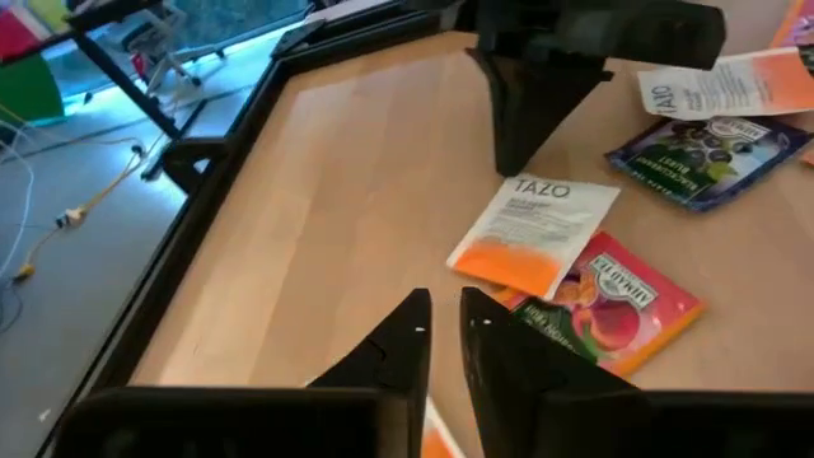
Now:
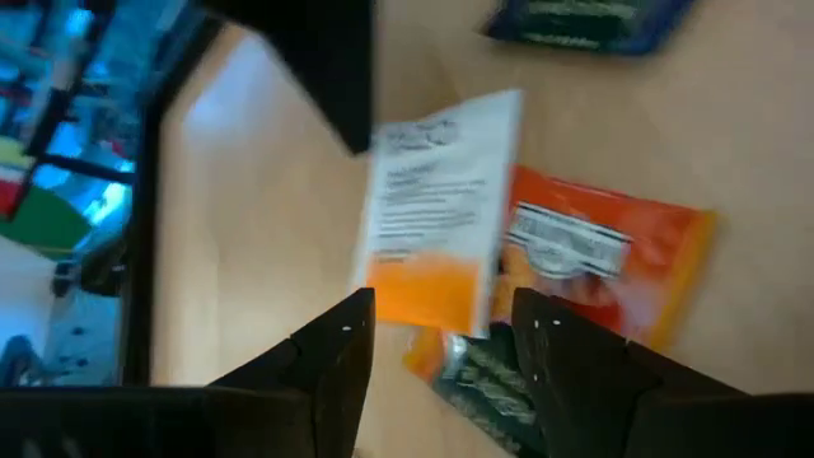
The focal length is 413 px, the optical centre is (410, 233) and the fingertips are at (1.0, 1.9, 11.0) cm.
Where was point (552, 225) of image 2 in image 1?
[617, 271]
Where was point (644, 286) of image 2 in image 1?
[655, 323]
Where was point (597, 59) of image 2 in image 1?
[666, 200]
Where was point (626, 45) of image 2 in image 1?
[686, 201]
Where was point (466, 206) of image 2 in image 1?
[562, 232]
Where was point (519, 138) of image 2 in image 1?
[609, 219]
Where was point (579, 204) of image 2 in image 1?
[636, 267]
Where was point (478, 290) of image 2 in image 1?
[555, 280]
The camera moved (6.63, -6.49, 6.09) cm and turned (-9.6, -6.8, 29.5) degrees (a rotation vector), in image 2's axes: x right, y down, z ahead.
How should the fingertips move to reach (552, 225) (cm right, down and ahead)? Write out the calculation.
Same point in image 1: (617, 271)
Lens distortion: small
Corrected for the turn = (617, 271) rotated by (9.6, 6.8, -29.5) degrees = (658, 75)
Parallax in y = 75 - 225 = -150 px
Pixels from centre = 75 - 233 = -158 px
Depth = (focal length * move down - pixels from centre * move ahead) / parallax = (413 * (-6.49) - (-158) * 6.09) / (-150) = (-2680.37 - (-962.22)) / (-150) = -1718.15 / (-150) = 11.5 cm
Right of the camera = (x - centre x) * depth / focal length = (552 - 410) * 11.5 / 413 = 4.0 cm
Down from the camera = (y - centre y) * depth / focal length = (225 - 233) * 11.5 / 413 = -0.2 cm
From the fingertips = (right, down, depth) - fingertips = (4.0, -0.2, 11.5) - (1.0, 1.9, 11.0) = (3.0, -2.1, 0.5) cm
Would the fingertips close on that exact spot? maybe
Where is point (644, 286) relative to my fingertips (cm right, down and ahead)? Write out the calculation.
Same point in image 1: (655, 323)
Lens distortion: small
Corrected for the turn = (655, 323) rotated by (9.6, 6.8, -29.5) degrees = (722, 104)
Parallax in y = 104 - 286 = -182 px
Pixels from centre = 104 - 233 = -129 px
Depth = (focal length * move down - pixels from centre * move ahead) / parallax = (413 * (-6.49) - (-129) * 6.09) / (-182) = (-2680.37 - (-785.61)) / (-182) = -1894.76 / (-182) = 10.4 cm
Right of the camera = (x - centre x) * depth / focal length = (644 - 410) * 10.4 / 413 = 5.9 cm
Down from the camera = (y - centre y) * depth / focal length = (286 - 233) * 10.4 / 413 = 1.3 cm
From the fingertips = (right, down, depth) - fingertips = (5.9, 1.3, 10.4) - (1.0, 1.9, 11.0) = (4.9, -0.6, -0.6) cm
Would the fingertips close on that exact spot? maybe
